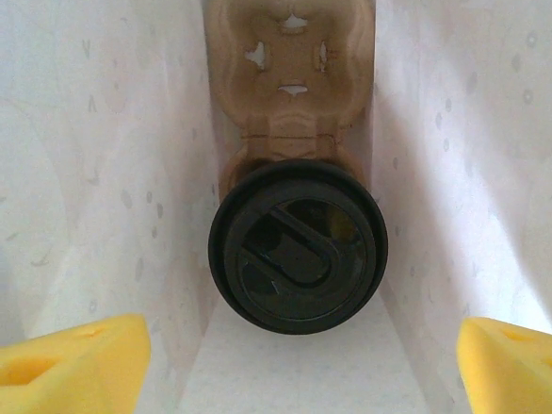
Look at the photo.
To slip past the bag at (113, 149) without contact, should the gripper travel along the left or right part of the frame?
right
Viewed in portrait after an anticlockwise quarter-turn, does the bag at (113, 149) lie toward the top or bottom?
bottom
